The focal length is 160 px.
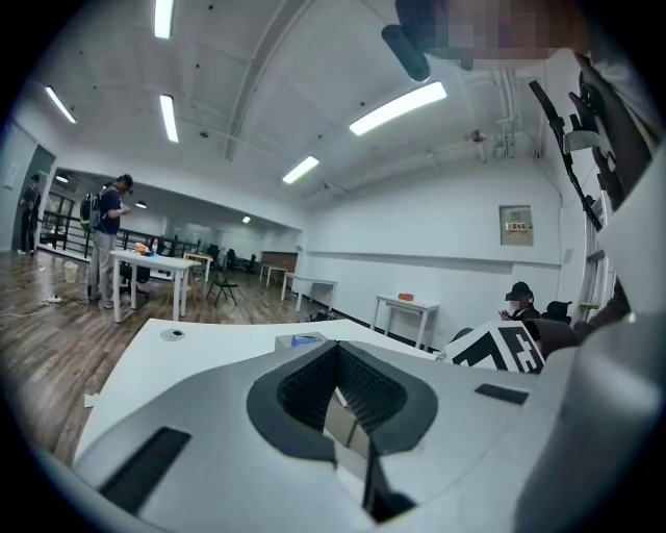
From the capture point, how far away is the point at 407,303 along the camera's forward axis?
1938 millimetres

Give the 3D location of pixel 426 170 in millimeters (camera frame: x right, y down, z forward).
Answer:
(1597, -1670, 2327)

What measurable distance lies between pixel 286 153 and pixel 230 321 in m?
3.499

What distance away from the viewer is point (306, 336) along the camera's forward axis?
0.341 meters

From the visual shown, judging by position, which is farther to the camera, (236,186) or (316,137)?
(236,186)

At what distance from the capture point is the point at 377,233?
3000 mm

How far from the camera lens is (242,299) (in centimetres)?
313.1

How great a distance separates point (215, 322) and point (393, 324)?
109.29 inches

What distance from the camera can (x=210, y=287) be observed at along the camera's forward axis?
2.482 metres

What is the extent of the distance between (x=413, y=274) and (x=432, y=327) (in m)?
0.896

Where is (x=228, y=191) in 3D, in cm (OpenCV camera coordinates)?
(-271.7, -185.5, 332.2)

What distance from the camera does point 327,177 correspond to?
3.581m

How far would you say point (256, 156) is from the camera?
3150mm

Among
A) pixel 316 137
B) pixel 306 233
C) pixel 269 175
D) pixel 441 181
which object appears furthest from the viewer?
pixel 306 233

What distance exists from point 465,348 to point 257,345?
0.438 meters

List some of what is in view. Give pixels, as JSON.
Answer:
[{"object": "person", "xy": [109, 234]}]

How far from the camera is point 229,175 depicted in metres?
3.274

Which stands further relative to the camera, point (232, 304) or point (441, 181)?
point (232, 304)
